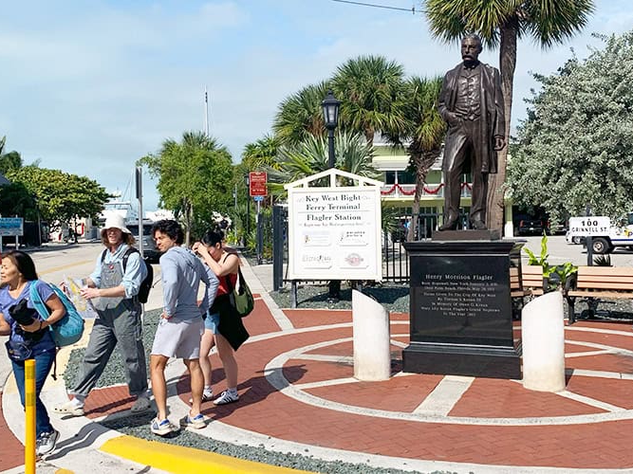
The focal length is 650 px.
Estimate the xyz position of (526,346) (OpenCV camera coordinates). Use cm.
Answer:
(204, 107, 633)

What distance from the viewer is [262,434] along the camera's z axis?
5.18 meters

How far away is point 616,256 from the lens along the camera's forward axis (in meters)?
27.5

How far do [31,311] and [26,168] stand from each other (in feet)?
216

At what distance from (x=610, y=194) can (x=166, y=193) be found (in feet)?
79.7

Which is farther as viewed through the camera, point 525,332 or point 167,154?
point 167,154

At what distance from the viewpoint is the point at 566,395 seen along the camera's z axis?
6083mm

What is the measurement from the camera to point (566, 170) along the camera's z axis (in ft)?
44.2

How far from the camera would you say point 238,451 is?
15.7 feet

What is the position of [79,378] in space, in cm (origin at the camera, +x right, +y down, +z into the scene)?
(-211, 126, 576)

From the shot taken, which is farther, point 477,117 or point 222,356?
point 477,117

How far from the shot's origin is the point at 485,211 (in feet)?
24.9

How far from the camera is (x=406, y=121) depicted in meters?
26.7

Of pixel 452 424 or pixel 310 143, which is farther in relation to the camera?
pixel 310 143

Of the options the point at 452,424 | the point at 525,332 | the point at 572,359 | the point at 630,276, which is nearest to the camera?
the point at 452,424

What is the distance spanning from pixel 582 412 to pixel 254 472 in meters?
2.93

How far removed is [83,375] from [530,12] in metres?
17.6

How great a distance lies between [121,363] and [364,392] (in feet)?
10.5

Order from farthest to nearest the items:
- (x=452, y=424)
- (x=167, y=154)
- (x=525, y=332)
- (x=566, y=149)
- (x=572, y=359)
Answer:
(x=167, y=154) → (x=566, y=149) → (x=572, y=359) → (x=525, y=332) → (x=452, y=424)

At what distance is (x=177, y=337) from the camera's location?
5169mm

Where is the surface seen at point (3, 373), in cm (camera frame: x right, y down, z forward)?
(-382, 166, 791)

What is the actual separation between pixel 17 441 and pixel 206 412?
1.54 metres

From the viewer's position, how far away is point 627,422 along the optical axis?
208 inches
